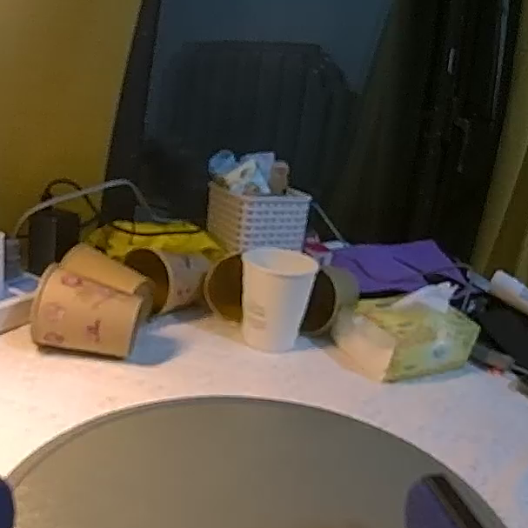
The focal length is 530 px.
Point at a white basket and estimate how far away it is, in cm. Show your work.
Location: (240, 221)
Edge pixels: (208, 216), (307, 223)
Size in the image = sqrt((307 - 208)**2 + (223 - 216)**2) = 99 px
Real size ~ 12.5 cm
Distance = focal length * real size / size in the image = 530 * 12.5 / 99 = 66.9 cm
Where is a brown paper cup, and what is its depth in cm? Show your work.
Location: (337, 288)
Edge pixels: (323, 333), (343, 270)
Size in the image = sqrt((343 - 323)**2 + (333 - 270)**2) = 66 px
Real size ~ 7.1 cm
Distance = focal length * real size / size in the image = 530 * 7.1 / 66 = 57.0 cm
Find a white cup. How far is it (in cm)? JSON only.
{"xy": [278, 280], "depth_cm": 48.0}
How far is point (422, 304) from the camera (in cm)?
48.6
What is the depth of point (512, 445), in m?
0.39
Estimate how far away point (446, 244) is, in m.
1.21
